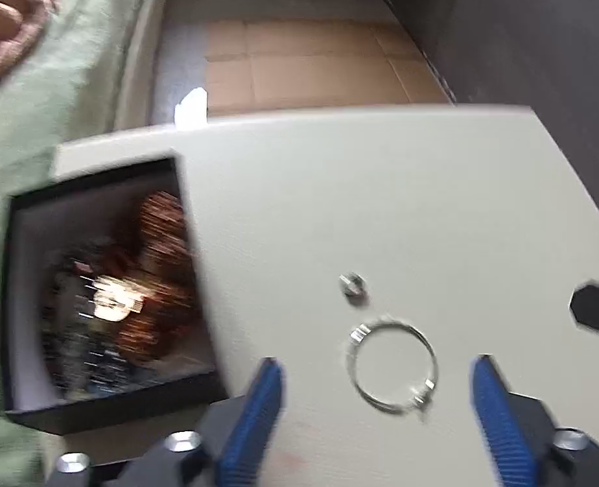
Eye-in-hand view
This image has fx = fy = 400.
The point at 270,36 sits 1.164m from the camera.
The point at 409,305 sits 0.233m from the camera.
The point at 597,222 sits 0.281m from the camera.
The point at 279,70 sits 1.067m from the camera.
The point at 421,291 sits 0.238m from the camera.
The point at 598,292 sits 0.122m from the camera.
